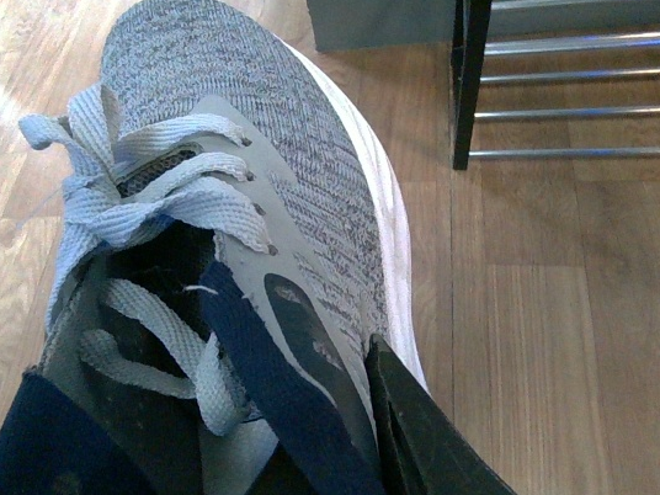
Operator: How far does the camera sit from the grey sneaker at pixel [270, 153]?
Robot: ~0.113 metres.
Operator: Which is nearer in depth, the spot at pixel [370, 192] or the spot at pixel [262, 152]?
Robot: The spot at pixel [262, 152].
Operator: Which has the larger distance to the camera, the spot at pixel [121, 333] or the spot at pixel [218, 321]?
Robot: The spot at pixel [121, 333].
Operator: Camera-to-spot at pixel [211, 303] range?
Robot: ~0.068 metres.
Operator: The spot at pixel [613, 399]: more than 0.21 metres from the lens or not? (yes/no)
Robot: Yes.
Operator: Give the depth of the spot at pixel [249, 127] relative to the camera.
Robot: ~0.119 metres.
